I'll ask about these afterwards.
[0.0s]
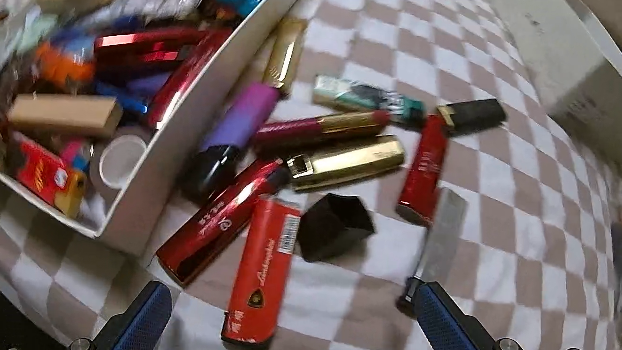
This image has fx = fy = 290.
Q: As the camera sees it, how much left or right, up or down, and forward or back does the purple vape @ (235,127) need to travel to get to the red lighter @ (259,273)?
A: Right by 17 mm / down by 73 mm / back by 29 mm
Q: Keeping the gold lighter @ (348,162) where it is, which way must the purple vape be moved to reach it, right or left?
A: Right
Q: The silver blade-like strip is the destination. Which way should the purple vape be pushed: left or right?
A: Right
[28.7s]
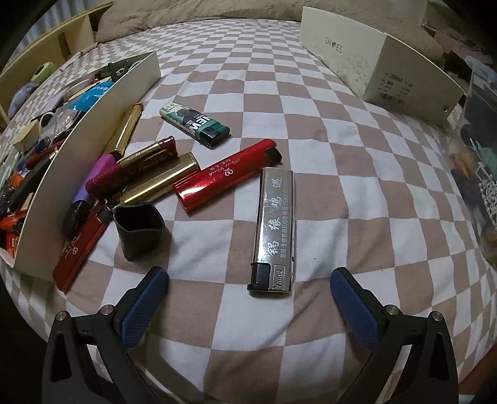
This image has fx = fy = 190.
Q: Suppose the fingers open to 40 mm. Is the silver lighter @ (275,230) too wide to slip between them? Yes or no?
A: No
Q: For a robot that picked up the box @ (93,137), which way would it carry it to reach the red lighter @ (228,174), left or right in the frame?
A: Right
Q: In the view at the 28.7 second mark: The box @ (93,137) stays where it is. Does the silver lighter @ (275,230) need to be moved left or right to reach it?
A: Left
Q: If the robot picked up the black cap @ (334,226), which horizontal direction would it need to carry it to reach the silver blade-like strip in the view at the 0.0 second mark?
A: Right
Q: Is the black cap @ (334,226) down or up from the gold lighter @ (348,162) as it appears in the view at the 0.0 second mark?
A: Down
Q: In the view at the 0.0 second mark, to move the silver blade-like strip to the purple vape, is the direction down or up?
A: Up
